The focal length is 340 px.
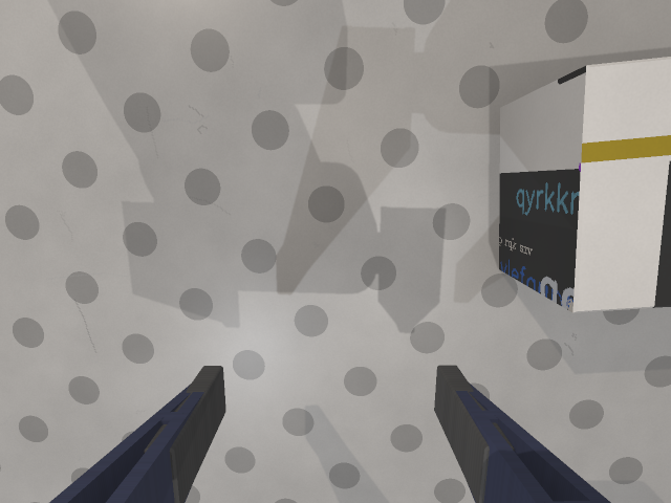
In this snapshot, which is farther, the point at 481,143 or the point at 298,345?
the point at 298,345

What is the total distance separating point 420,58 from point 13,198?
0.20 m

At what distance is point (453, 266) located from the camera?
160mm

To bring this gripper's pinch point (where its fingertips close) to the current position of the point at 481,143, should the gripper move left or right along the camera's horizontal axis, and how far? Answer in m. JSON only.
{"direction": "right", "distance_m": 0.066}

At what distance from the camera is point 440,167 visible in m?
0.15

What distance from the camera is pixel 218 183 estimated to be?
157 mm

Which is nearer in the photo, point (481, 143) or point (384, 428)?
point (481, 143)

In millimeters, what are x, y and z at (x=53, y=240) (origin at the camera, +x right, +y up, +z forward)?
(-137, 5, 166)

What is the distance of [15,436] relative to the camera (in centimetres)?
19.0

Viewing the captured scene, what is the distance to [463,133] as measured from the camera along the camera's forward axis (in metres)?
0.15

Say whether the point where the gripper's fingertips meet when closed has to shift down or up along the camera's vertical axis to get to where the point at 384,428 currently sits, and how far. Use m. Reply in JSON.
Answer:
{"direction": "down", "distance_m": 0.044}

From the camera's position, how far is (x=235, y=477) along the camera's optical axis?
0.620ft

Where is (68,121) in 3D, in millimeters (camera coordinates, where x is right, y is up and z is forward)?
(-121, 59, 154)

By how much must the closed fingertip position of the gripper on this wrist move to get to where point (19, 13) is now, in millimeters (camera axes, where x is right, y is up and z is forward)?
(-134, 151, 24)

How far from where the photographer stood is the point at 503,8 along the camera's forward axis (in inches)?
5.42

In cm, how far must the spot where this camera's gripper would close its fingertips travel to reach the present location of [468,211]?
9.8

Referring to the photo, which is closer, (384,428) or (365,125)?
(365,125)

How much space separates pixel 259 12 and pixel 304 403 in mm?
184

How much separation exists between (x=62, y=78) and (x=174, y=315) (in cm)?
11.8

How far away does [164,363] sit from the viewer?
6.95 inches

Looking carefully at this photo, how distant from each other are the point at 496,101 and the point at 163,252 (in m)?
0.17

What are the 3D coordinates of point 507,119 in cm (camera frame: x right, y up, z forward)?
(7.0, 5.4, 13.9)

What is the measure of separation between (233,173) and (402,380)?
0.13 metres

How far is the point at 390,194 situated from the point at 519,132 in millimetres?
55

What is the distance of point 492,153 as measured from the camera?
14.9 centimetres
